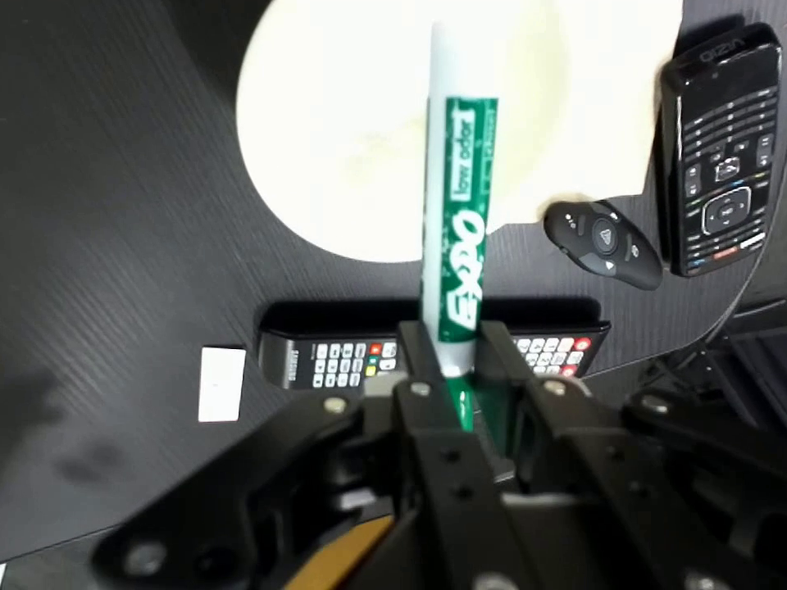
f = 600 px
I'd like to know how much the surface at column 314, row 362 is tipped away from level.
about 2°
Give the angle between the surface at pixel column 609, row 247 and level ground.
about 38°
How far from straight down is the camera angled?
about 43°
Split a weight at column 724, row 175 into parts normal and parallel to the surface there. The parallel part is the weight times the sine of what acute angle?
about 2°
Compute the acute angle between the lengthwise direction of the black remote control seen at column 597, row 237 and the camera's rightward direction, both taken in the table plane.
about 32°
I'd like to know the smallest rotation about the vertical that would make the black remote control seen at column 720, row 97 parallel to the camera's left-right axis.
about 72°
